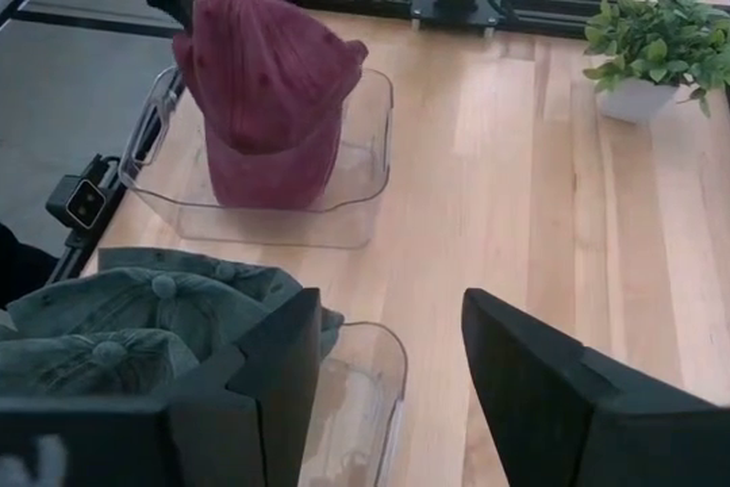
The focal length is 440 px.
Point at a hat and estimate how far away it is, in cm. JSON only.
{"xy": [248, 48], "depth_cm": 36.8}
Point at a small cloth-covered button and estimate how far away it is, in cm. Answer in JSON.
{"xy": [110, 352], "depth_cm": 23.9}
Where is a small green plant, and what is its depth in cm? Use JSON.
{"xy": [668, 39], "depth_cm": 44.0}
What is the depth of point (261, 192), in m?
0.486
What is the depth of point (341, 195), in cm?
51.3
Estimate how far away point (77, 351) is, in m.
0.237
